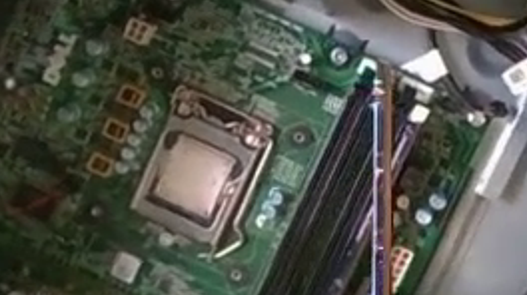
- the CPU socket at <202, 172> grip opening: 5 centimetres
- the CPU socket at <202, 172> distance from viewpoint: 38 centimetres
